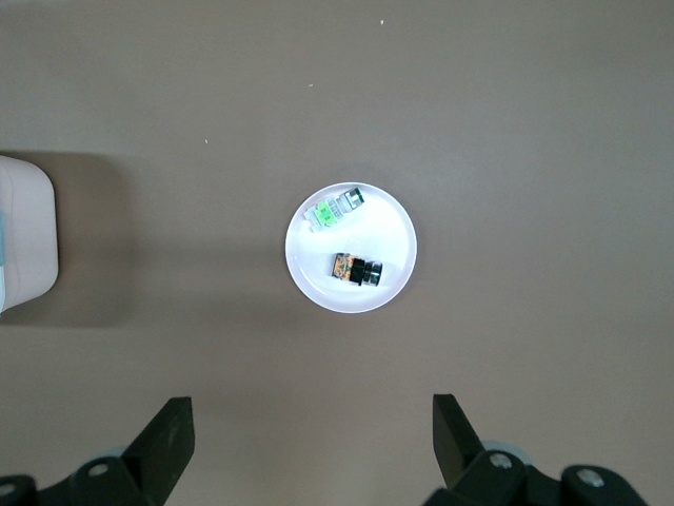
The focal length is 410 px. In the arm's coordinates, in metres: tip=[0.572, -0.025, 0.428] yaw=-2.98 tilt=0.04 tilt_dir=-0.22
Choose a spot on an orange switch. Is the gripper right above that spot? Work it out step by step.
Orange switch: at (356, 270)
Going straight down, the gripper lands at: (340, 268)
Offset right in the picture ~ 0.022 m
Offset up in the picture ~ -0.002 m
Picture right, in the arm's axes = (cos(yaw), sin(yaw)) = (cos(-2.98), sin(-2.98)) = (-0.987, -0.161)
Picture up, in the arm's axes = (-sin(yaw), cos(yaw)) = (0.161, -0.987)
Move = offset right * picture right + offset up * picture up = 0.022 * (-0.987, -0.161) + (-0.002) * (0.161, -0.987) = (-0.022, -0.002) m
New position = tip + move = (0.572, -0.025) + (-0.022, -0.002) = (0.550, -0.027) m
Distance to move = sqrt((-0.022)**2 + (-0.002)**2) = 0.022 m
Lined up (within 0.02 m)? 0.022 >= 0.02, so no
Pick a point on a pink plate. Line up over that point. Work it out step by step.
Pink plate: at (315, 280)
Going straight down, the gripper lands at: (340, 268)
Offset right in the picture ~ -0.038 m
Offset up in the picture ~ -0.019 m
Picture right, in the arm's axes = (cos(yaw), sin(yaw)) = (cos(-2.98), sin(-2.98)) = (-0.987, -0.161)
Picture up, in the arm's axes = (-sin(yaw), cos(yaw)) = (0.161, -0.987)
Move = offset right * picture right + offset up * picture up = -0.038 * (-0.987, -0.161) + (-0.019) * (0.161, -0.987) = (0.034, 0.025) m
New position = tip + move = (0.572, -0.025) + (0.034, 0.025) = (0.606, 0.000) m
Distance to move = sqrt(0.034**2 + 0.025**2) = 0.042 m
Already lined up (within 0.02 m)? 0.042 >= 0.02, so no
